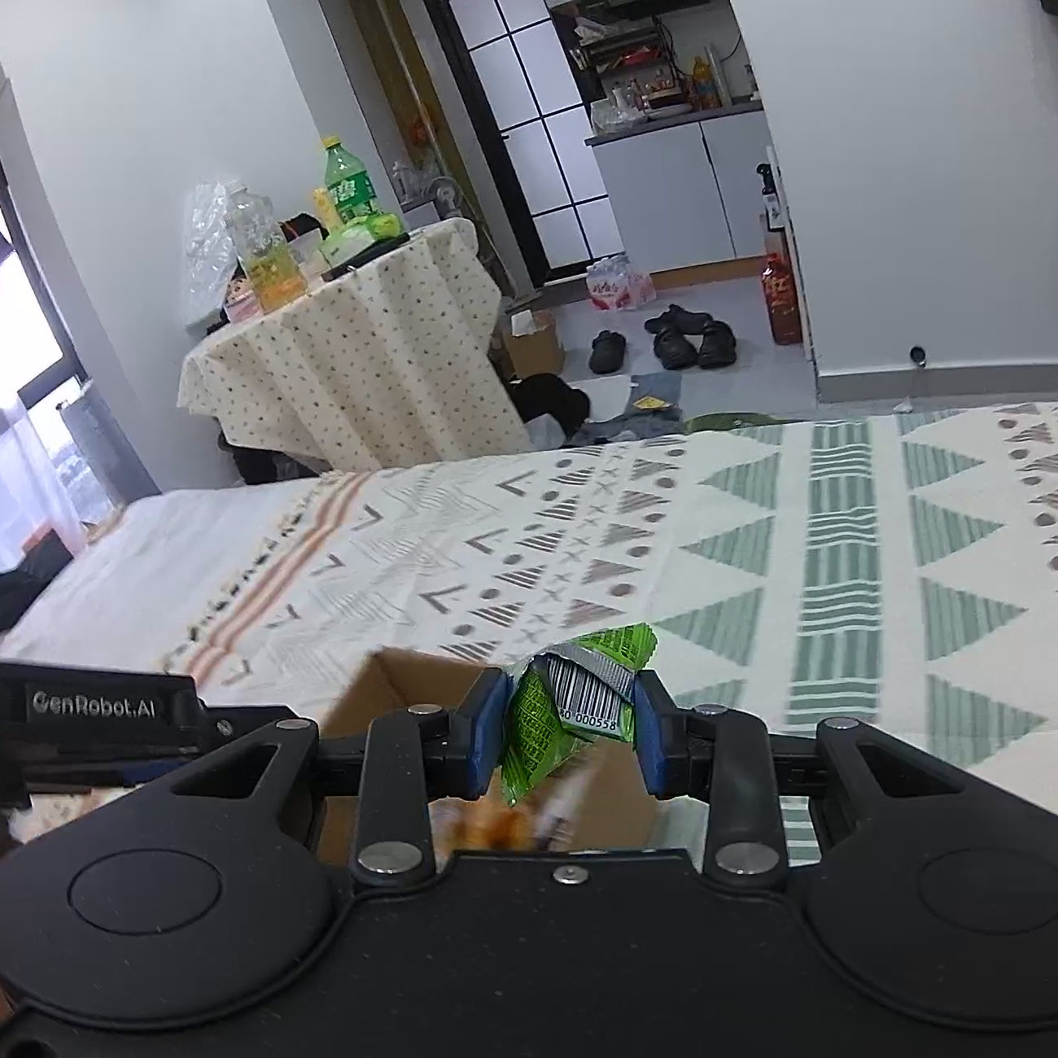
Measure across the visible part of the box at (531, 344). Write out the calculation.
Actual size ≈ 18.5 cm
Edge pixels: (508, 352), (558, 337)
Size in the image = sqrt((558 - 508)^2 + (352 - 337)^2) = 52 px
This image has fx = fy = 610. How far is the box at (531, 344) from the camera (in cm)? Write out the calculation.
Distance from the camera = focal length * actual size / size in the image = 610 * 18.5 / 52 = 217.0 cm
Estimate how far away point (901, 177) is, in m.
1.036
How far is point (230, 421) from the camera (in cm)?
84.4
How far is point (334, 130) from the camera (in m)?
1.382
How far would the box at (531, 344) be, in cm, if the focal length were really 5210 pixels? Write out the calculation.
Distance from the camera = focal length * actual size / size in the image = 5210 * 18.5 / 52 = 1853.6 cm
